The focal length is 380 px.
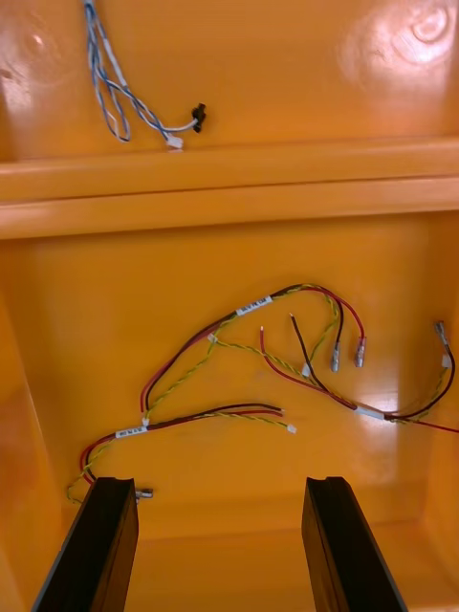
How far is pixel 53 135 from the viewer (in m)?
0.209

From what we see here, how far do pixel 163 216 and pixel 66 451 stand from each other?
0.210m

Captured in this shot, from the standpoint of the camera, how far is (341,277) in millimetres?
245

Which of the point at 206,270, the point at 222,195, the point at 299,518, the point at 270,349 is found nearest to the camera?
the point at 222,195

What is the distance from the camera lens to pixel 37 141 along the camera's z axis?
0.209 metres

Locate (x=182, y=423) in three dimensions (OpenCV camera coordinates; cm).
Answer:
(-2.9, 8.6, 27.8)

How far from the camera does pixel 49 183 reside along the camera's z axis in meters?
0.158

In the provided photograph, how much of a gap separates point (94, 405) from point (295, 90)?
240 millimetres

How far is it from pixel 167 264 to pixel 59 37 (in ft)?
0.430

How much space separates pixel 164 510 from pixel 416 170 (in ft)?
0.980

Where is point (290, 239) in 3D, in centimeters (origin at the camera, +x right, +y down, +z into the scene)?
(4.3, -4.1, 23.5)

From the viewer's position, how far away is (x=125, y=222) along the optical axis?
16.5cm

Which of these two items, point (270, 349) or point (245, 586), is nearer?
point (270, 349)

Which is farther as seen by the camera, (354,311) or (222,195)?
(354,311)

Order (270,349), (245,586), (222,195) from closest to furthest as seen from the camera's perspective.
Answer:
(222,195) < (270,349) < (245,586)

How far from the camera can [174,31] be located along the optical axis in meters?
0.194

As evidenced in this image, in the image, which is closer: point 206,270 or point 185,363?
point 206,270

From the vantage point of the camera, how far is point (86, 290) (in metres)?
0.240

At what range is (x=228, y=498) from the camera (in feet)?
1.002

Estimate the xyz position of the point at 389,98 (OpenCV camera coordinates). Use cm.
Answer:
(9.5, -11.7, 21.1)

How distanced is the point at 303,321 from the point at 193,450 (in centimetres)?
13.0

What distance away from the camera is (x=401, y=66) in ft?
0.673

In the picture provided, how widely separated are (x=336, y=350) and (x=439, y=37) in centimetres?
18.9
